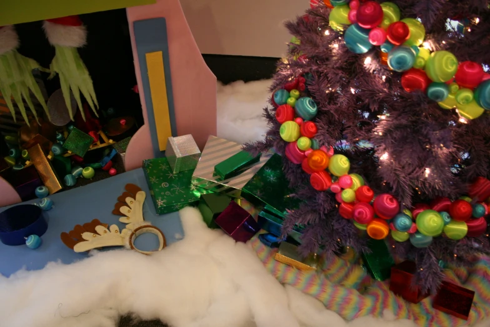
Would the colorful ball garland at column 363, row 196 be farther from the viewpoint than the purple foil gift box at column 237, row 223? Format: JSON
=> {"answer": false}
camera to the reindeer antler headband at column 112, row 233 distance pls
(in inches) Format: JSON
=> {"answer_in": 86.6}
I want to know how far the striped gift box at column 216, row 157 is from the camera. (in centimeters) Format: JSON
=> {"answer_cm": 240.6}
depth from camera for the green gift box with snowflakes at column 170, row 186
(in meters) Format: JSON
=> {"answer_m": 2.349}
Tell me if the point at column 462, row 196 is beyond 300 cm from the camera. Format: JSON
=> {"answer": false}
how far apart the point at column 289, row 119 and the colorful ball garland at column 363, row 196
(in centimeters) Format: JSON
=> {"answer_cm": 35.9}
